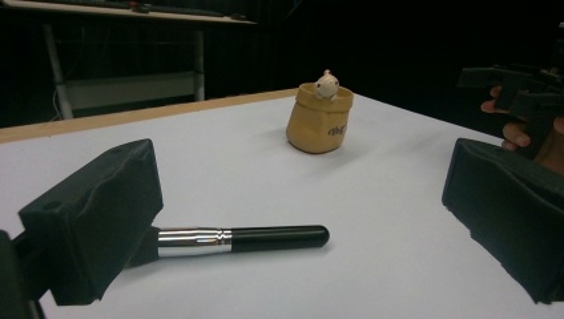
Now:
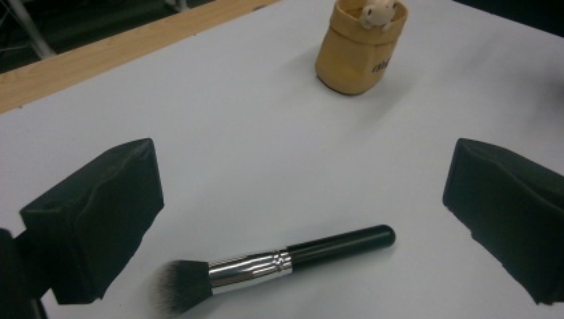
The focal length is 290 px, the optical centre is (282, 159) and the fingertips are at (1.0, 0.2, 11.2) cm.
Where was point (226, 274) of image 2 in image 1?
[174, 237]
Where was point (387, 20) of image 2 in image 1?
[333, 93]
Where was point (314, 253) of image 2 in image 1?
[253, 236]
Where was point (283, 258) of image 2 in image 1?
[226, 235]
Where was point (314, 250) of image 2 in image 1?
[254, 233]
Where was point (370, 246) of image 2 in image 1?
[304, 238]
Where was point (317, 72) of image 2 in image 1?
[287, 138]
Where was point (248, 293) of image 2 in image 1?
[191, 263]
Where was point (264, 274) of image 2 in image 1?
[206, 244]
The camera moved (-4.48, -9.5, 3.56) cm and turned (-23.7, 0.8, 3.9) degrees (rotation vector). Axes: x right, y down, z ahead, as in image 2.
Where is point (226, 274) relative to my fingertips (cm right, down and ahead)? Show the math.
In image 1: (174, 237)
Lens distortion: small
Without the rotation = (174, 237) rotated by (23.7, -0.8, -3.9) degrees = (174, 122)
Disparity in y = 122 - 274 = -152 px
Pixels from centre = 122 - 159 = -37 px
Depth = (focal length * move down - pixels from centre * move ahead) / disparity = (290 * (-9.5) - (-37) * 3.56) / (-152) = (-2755 - (-131.72)) / (-152) = -2623.28 / (-152) = 17.3 cm
Right of the camera = (x - centre x) * depth / focal length = (226 - 282) * 17.3 / 290 = -3.3 cm
Down from the camera = (y - centre y) * depth / focal length = (274 - 159) * 17.3 / 290 = 6.9 cm
From the fingertips = (right, down, depth) - fingertips = (-3.3, 6.9, 17.3) - (1.0, 0.2, 11.2) = (-4.3, 6.7, 6.1) cm
Would the fingertips close on that exact spot? no
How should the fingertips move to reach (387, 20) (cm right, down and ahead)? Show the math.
In image 1: (333, 93)
Lens distortion: small
Without the rotation = (333, 93) rotated by (23.7, -0.8, -3.9) degrees = (329, -60)
Disparity in y = -60 - 20 = -80 px
Pixels from centre = -60 - 159 = -219 px
Depth = (focal length * move down - pixels from centre * move ahead) / disparity = (290 * (-9.5) - (-219) * 3.56) / (-80) = (-2755 - (-779.64)) / (-80) = -1975.36 / (-80) = 24.7 cm
Right of the camera ~ 9.1 cm
Down from the camera ~ -12.0 cm
From the fingertips = (right, down, depth) - fingertips = (9.1, -12.0, 24.7) - (1.0, 0.2, 11.2) = (8.1, -12.2, 13.5) cm
Would the fingertips close on that exact spot? no
